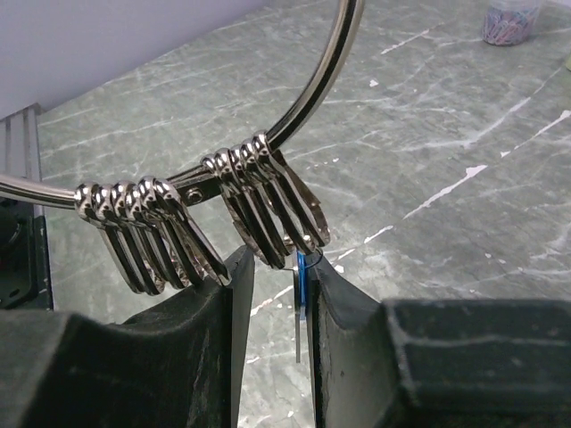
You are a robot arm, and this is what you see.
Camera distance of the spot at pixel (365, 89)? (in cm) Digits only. 43.8
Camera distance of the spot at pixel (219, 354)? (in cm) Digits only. 8.2
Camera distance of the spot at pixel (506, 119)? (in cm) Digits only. 36.4
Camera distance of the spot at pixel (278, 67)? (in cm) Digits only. 50.8
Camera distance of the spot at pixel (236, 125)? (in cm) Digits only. 44.9
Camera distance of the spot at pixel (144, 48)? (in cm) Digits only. 60.5
